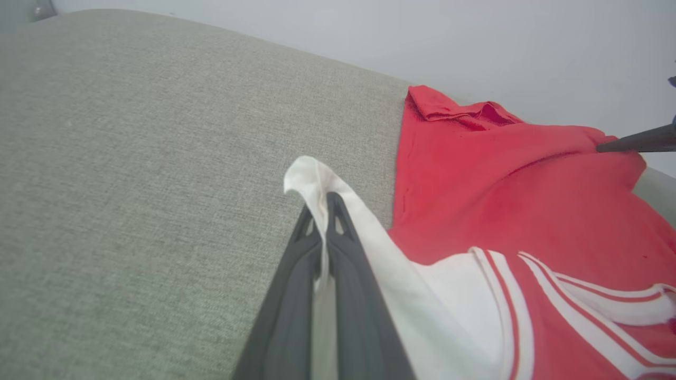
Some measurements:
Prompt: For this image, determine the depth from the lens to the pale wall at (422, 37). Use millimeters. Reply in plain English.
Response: 488 mm from the camera.

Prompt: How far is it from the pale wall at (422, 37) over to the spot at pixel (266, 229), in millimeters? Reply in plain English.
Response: The distance is about 496 mm.

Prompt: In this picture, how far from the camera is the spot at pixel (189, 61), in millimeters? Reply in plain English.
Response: 256 mm from the camera.

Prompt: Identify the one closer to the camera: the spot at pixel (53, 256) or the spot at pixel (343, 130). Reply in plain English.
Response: Pretty sure it's the spot at pixel (53, 256).

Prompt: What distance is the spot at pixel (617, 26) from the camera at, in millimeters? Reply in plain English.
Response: Estimated at 437 mm.

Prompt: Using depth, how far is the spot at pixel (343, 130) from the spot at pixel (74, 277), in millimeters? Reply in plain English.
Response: About 196 mm.

